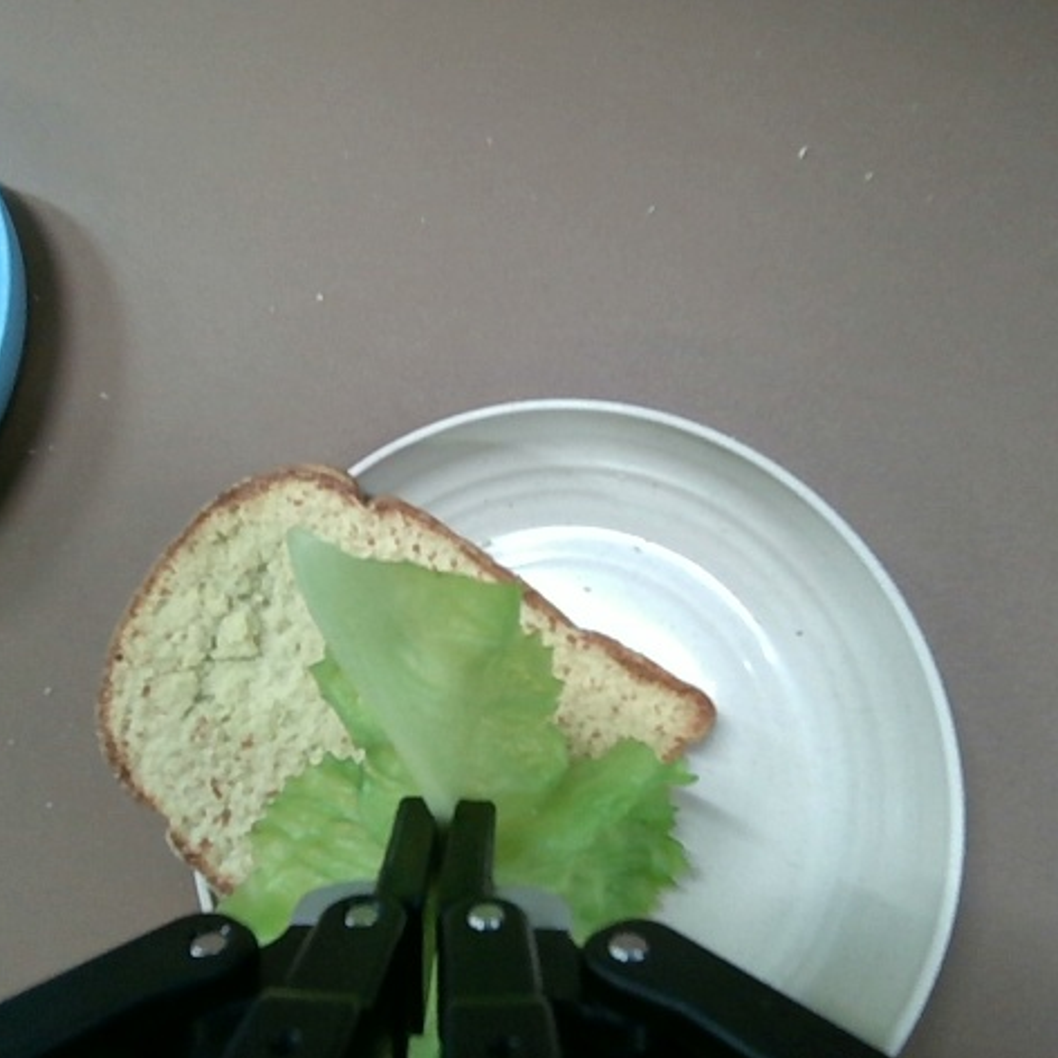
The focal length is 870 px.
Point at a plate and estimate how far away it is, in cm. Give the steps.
Position in the image: (794, 673)
Edges: (536, 401), (934, 982)
Size in the image = sqrt((934 - 536)**2 + (982 - 401)**2) = 704 px
True size ~ 16.8 cm
Distance from the camera = focal length * true size / size in the image = 870 * 16.8 / 704 = 20.8 cm
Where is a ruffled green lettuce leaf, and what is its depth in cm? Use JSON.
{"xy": [438, 673], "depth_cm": 13.7}
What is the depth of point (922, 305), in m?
0.244
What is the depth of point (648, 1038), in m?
0.101
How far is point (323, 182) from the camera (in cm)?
30.8
